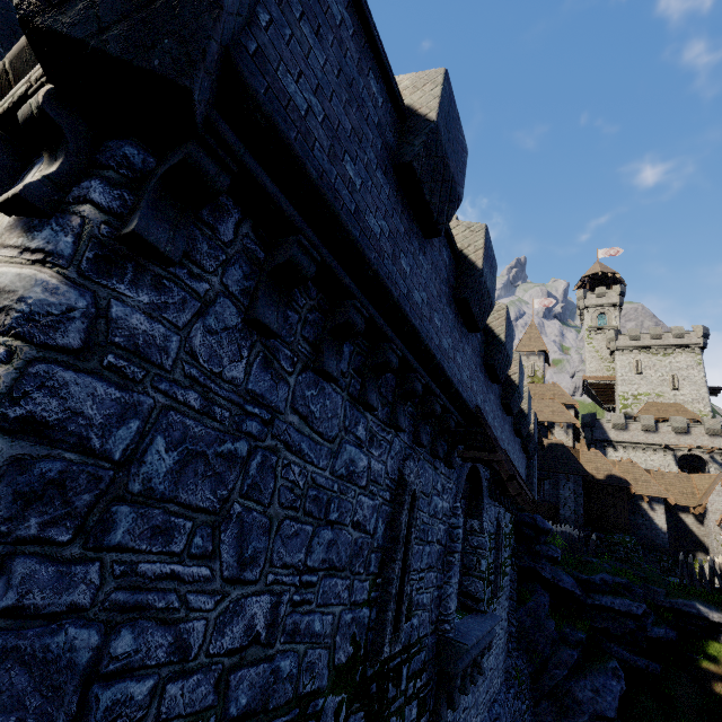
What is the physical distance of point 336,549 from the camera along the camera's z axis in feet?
13.4

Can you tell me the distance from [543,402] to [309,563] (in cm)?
4118

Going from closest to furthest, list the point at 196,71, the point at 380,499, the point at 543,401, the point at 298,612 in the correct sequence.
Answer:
the point at 196,71 < the point at 298,612 < the point at 380,499 < the point at 543,401

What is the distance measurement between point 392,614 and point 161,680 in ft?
11.3

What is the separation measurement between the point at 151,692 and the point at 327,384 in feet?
8.77

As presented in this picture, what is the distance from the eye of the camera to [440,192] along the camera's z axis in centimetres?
511

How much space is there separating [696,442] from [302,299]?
185 feet

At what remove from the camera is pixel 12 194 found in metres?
2.03

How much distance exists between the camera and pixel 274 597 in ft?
10.5

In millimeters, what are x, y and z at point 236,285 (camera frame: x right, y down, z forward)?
(-1001, -602, 2898)

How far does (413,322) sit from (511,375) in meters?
8.12

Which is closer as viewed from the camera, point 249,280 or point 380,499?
point 249,280

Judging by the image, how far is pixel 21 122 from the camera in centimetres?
225

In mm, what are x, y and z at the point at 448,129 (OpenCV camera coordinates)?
(1208, -3203, 4988)

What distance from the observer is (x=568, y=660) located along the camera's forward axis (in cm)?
1633

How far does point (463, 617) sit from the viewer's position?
8719mm

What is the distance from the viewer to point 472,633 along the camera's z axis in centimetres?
750

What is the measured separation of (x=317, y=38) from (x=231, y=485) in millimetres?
3942

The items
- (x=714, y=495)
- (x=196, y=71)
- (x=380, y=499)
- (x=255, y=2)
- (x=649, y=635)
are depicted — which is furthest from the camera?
(x=714, y=495)

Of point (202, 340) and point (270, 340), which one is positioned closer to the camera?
point (202, 340)

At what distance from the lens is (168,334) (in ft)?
7.87

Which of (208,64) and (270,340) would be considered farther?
(270,340)

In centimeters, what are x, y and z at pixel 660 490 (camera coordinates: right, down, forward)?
(2556, 1103, 3081)
